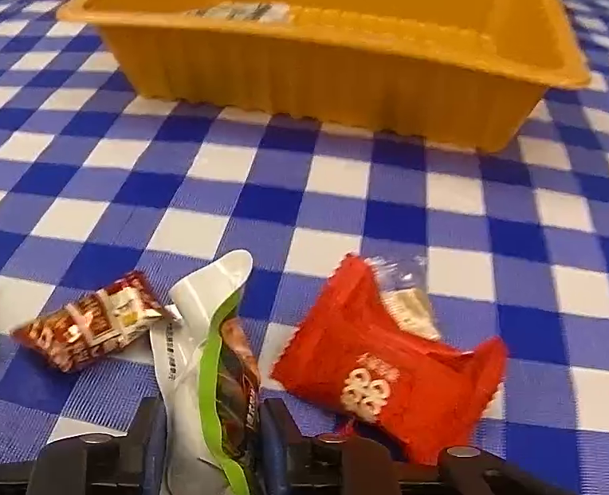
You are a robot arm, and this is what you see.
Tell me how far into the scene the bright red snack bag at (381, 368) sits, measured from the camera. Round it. Depth: 16 centimeters.
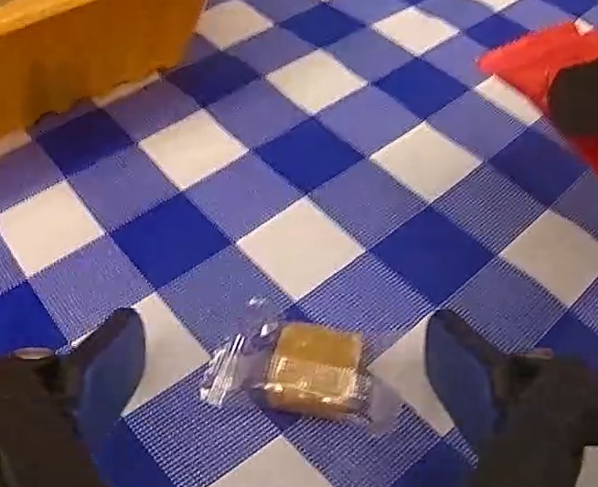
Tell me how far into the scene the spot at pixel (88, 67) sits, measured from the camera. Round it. Depth: 22 centimeters.
